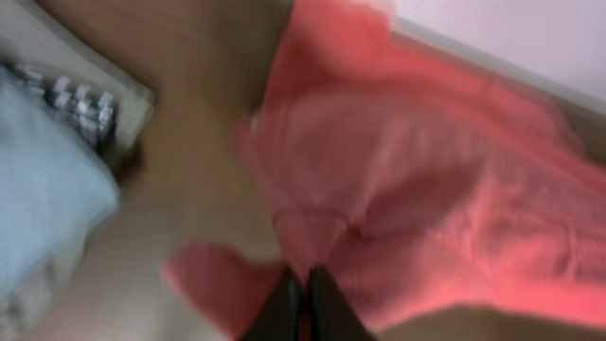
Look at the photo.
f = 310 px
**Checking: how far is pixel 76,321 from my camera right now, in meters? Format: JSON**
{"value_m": 0.354}

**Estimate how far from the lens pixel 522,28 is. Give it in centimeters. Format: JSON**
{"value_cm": 52.4}

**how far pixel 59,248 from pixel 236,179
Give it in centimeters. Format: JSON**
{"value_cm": 20.5}

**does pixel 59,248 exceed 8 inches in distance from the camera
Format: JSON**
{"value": true}

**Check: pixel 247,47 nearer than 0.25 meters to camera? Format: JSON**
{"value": false}

